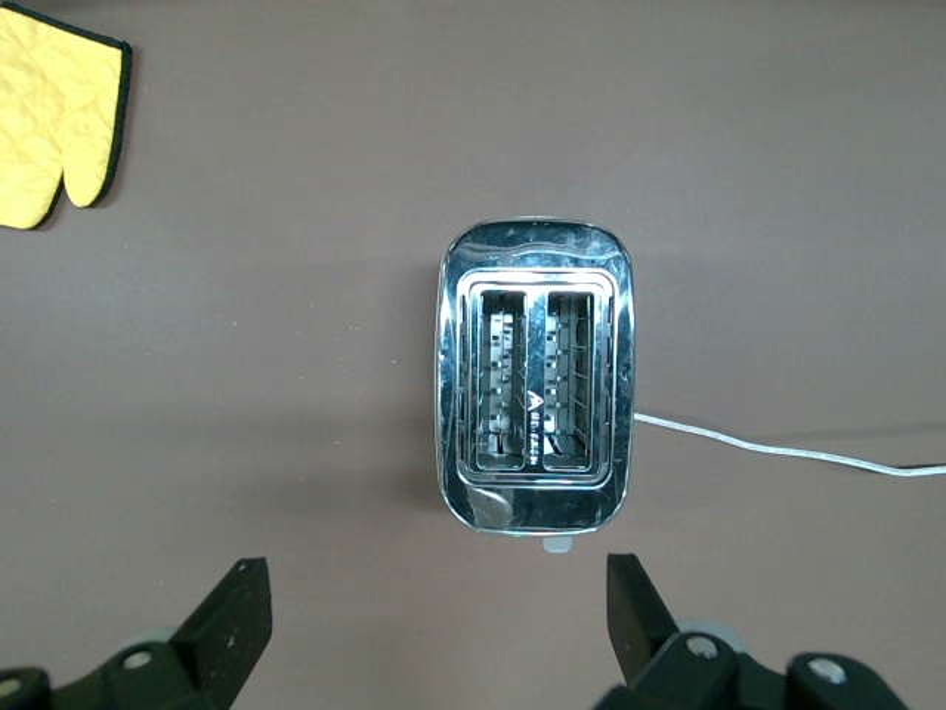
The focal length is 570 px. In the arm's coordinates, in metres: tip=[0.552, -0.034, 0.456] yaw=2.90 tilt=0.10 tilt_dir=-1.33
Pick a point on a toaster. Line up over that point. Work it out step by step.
Toaster: pixel (535, 377)
Spot straight below the gripper: (477, 423)
Offset right in the image ≈ 0.046 m
Offset up in the image ≈ 0.036 m
Image right, in the arm's axes = (cos(yaw), sin(yaw)) = (cos(2.90), sin(2.90)) = (-0.971, 0.239)
Image up, in the arm's axes = (-sin(yaw), cos(yaw)) = (-0.239, -0.971)
Move = offset right · image right + offset up · image up = 0.046 · (-0.971, 0.239) + 0.036 · (-0.239, -0.971) = (-0.053, -0.024) m
New position = tip + move = (0.552, -0.034) + (-0.053, -0.024) = (0.499, -0.058) m
Distance to move = √((-0.053)² + (-0.024)²) = 0.058 m
Lined up to begin with (within 0.02 m)? 0.058 ≥ 0.02, so no
